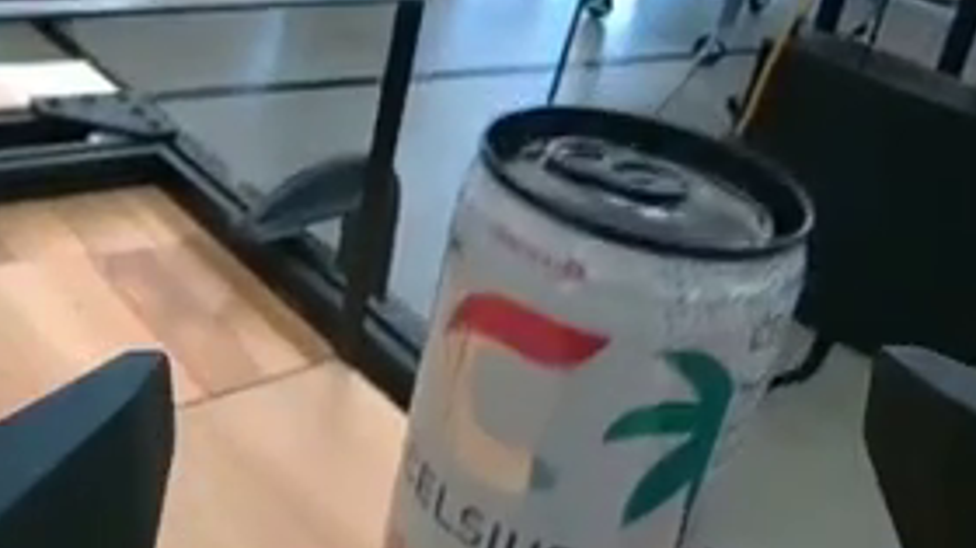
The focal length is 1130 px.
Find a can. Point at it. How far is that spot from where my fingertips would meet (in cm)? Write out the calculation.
Where the fingertips would meet: pixel (540, 387), depth ≈ 10.9 cm
Can: pixel (625, 263), depth ≈ 16.5 cm
Forward = object depth - fingertip depth = 16.5 - 10.9 = 5.6 cm
Right of the fingertips ≈ 1.8 cm
Down from the fingertips ≈ -0.9 cm
Total distance = √(forward² + right² + down²) = √(5.6² + 1.8² + (-0.9)²) = 6.0 cm
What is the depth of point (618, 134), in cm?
20.7
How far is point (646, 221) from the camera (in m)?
0.173
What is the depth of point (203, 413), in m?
0.361
